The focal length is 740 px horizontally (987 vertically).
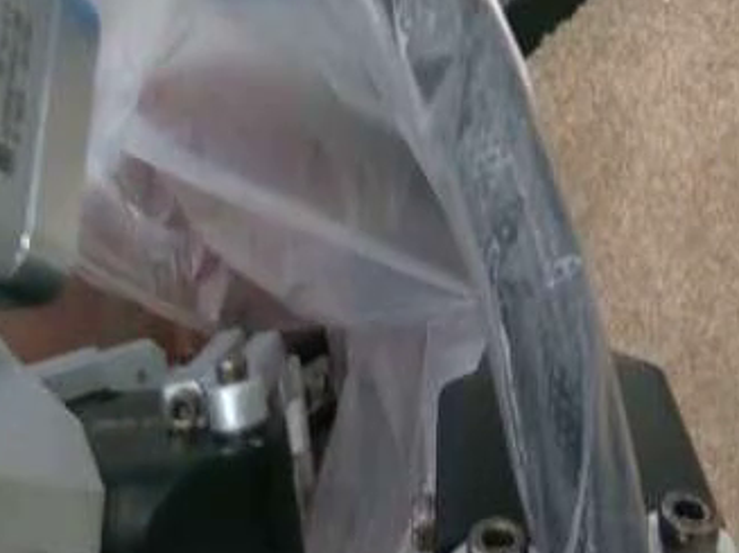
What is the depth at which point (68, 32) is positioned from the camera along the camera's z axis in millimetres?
133

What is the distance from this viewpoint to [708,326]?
41.0 centimetres

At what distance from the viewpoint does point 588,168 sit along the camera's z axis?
0.49 m

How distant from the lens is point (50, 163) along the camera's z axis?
126mm

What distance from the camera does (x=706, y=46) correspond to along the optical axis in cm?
47.7

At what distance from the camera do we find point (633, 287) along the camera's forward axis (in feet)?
1.46

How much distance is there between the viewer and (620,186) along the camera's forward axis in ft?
1.55

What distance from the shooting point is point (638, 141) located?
479 mm

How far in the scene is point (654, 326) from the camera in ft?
1.40
